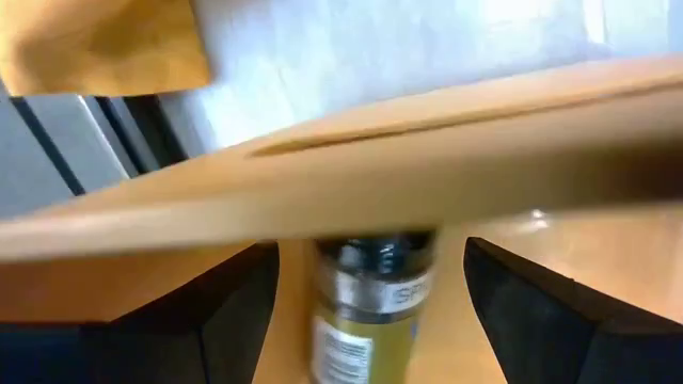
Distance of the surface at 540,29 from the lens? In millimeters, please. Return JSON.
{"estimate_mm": 109}
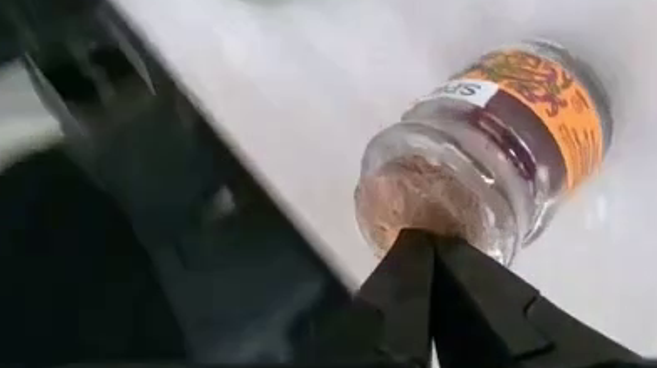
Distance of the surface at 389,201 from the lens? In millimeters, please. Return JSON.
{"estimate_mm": 117}
